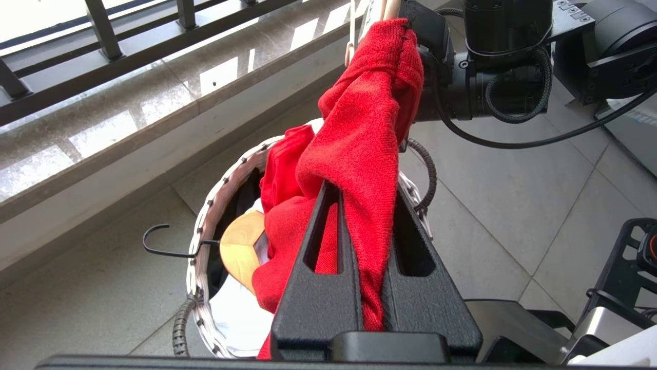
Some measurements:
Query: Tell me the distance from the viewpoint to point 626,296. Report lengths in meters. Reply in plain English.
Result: From where the picture was taken, point 626,296 is about 0.500 meters away.
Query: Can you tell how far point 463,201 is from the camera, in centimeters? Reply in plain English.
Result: Measured from the camera, point 463,201 is 103.0 centimeters away.
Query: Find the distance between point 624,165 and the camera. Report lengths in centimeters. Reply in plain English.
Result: Point 624,165 lies at roughly 134.1 centimeters from the camera.
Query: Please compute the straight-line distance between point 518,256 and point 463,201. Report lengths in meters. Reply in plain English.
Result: A string stretched from point 518,256 to point 463,201 would measure 0.239 meters.
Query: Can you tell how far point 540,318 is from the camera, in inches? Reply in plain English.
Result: Looking through the camera, point 540,318 is about 27.1 inches away.
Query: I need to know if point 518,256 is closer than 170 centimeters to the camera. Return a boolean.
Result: true
